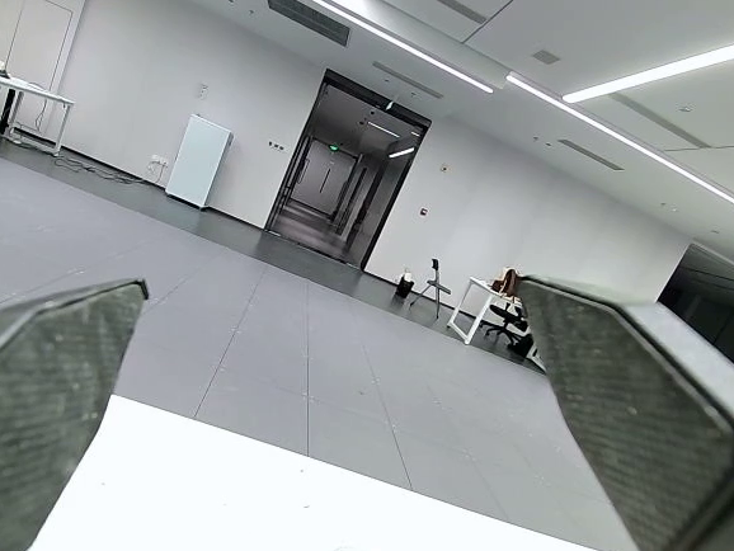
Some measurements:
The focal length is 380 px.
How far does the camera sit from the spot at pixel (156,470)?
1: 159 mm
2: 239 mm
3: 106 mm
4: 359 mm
4: 359 mm
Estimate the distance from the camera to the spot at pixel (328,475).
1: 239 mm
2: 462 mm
2: 462 mm
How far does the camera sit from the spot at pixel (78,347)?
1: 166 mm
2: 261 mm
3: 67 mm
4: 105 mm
3: 67 mm
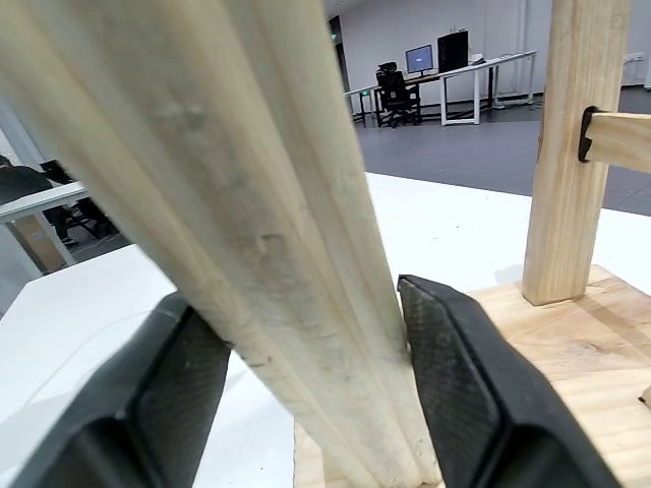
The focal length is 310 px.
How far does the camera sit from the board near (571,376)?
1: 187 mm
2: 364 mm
1: 187 mm
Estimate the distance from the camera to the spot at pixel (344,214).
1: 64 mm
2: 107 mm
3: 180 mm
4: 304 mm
1: 64 mm
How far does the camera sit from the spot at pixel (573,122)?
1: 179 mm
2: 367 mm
1: 179 mm
